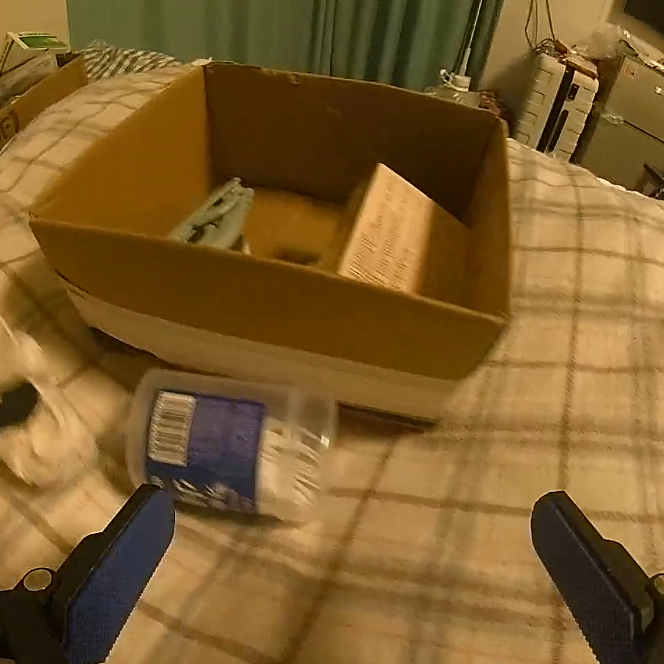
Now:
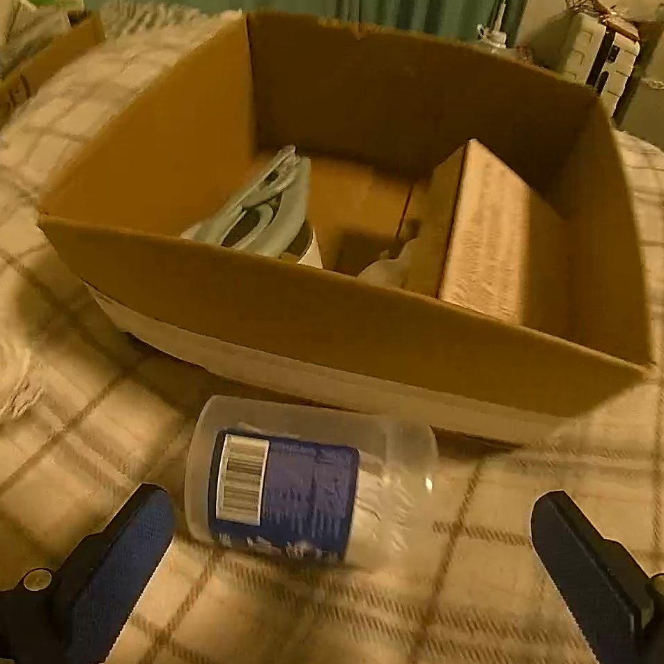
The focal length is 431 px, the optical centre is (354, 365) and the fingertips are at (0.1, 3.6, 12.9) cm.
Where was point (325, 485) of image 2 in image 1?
[237, 431]
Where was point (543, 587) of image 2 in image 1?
[444, 541]
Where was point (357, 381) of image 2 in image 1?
[271, 352]
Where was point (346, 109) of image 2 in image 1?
[284, 145]
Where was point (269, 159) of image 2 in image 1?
[218, 189]
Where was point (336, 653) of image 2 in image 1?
[249, 593]
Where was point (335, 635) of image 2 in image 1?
[250, 579]
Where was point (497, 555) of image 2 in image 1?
[401, 514]
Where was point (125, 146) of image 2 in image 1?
[97, 172]
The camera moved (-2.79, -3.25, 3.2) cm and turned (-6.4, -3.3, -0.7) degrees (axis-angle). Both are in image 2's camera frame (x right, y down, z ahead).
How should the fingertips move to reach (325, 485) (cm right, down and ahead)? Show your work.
Same point in image 1: (237, 431)
Lens distortion: small
Without the rotation = (237, 431) rotated by (6.4, 3.3, 0.7) degrees = (264, 381)
Parallax in y = 381 − 485 = -104 px
Pixels from centre = 381 − 365 = 16 px
Depth = (focal length × move down − pixels from centre × move ahead) ÷ parallax = (431 × (-3.25) − 16 × 3.2) ÷ (-104) = (-1400.75 − 51.2) ÷ (-104) = -1451.95 ÷ (-104) = 14.0 cm
Right of the camera = (x − centre x) × depth ÷ focal length = (325 − 354) × 14.0 ÷ 431 = -0.9 cm
Down from the camera = (y − centre y) × depth ÷ focal length = (485 − 365) × 14.0 ÷ 431 = 3.9 cm
From the fingertips = (right, down, depth) − fingertips = (-0.9, 3.9, 14.0) − (0.1, 3.6, 12.9) = (-1.0, 0.3, 1.1) cm
If I closed now, would that point be between the fingertips? maybe
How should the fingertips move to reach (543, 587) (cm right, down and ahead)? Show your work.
Same point in image 1: (444, 541)
Lens distortion: too large to triangulate
Depth ≈ 14.3 cm
Right of the camera ≈ 7.5 cm
Down from the camera ≈ 8.9 cm
From the fingertips = (right, down, depth) − fingertips = (7.5, 8.9, 14.3) − (0.1, 3.6, 12.9) = (7.4, 5.3, 1.4) cm
If I closed now, would that point be between the fingertips? no
